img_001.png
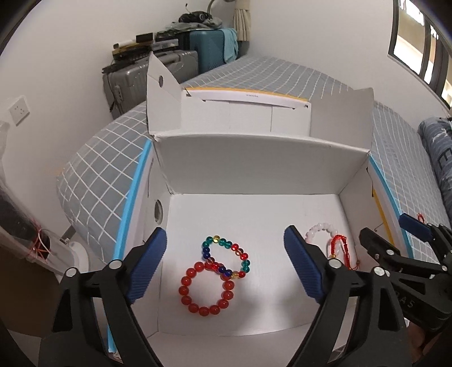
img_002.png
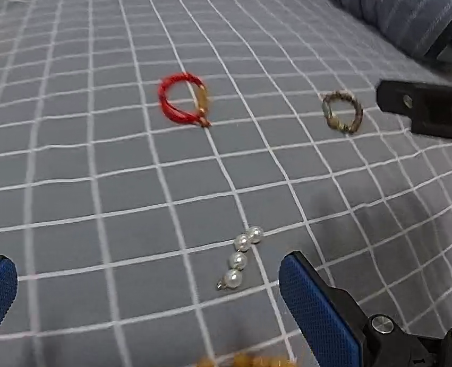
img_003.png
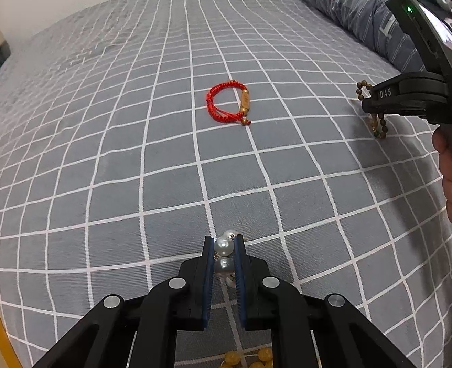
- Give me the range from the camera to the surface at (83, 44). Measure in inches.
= 16
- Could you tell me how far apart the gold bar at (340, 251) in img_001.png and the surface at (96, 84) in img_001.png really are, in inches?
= 41
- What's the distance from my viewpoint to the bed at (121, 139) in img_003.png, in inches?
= 8
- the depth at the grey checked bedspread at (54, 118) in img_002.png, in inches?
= 10
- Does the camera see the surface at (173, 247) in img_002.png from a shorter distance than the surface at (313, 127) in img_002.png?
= yes
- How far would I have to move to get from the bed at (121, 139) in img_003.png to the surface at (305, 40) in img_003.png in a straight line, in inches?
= 17
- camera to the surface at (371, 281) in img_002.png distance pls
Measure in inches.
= 9
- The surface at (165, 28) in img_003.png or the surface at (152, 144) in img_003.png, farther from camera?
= surface at (165, 28) in img_003.png
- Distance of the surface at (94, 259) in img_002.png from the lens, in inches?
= 8
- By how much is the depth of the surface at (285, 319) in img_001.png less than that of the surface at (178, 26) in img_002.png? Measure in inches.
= 9
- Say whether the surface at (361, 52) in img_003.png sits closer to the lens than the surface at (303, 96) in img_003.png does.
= no
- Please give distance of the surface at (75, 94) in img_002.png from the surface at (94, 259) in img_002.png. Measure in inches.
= 7
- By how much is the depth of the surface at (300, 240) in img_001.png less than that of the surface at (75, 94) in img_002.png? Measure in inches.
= 8
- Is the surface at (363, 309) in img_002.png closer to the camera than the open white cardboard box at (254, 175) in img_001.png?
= yes
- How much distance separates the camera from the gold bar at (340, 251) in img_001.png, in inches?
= 9
